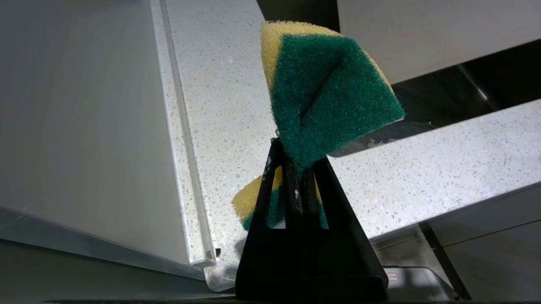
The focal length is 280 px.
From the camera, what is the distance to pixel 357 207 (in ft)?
0.997
